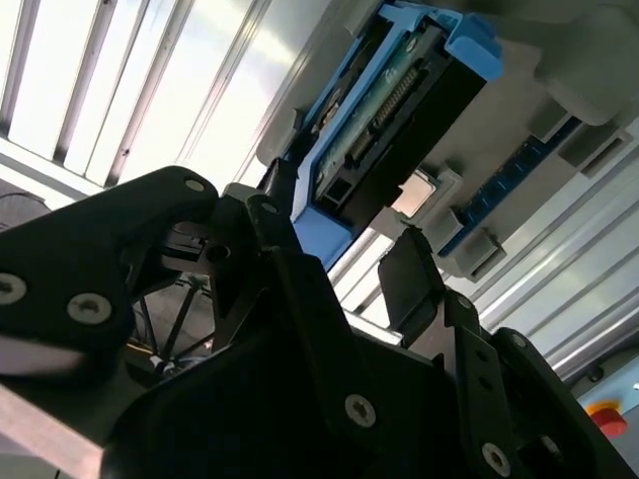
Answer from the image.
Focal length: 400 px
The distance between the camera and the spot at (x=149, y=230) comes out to 3.3 inches.
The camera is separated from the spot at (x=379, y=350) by 3.6 inches.
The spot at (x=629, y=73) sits 5.0 inches from the camera.
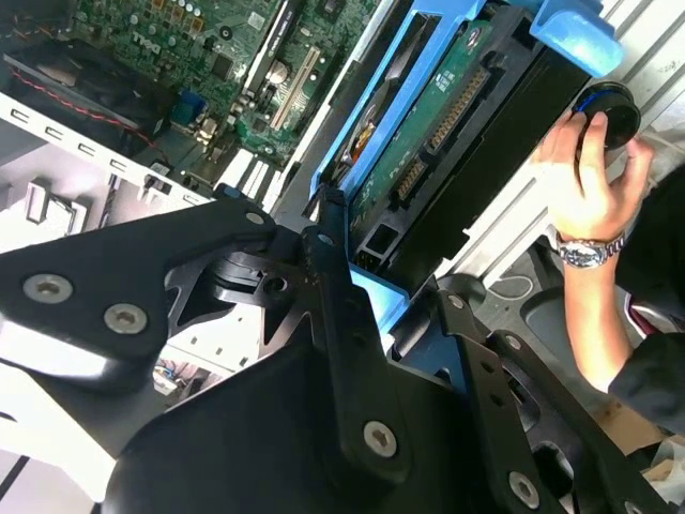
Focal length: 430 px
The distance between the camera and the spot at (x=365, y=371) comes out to 2.9 inches.
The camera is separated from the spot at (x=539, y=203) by 19.5 inches.
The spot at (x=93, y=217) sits 19.9 inches from the camera.
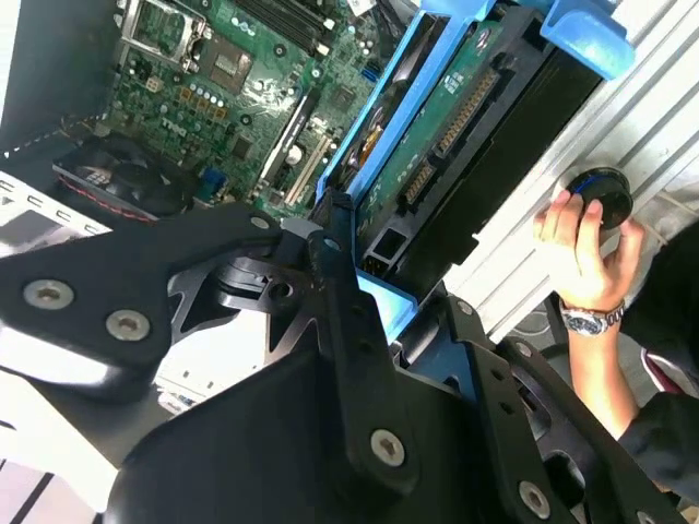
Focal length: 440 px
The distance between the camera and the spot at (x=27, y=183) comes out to 12.5 inches.
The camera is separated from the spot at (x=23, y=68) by 11.7 inches.
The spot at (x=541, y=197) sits 18.8 inches from the camera.
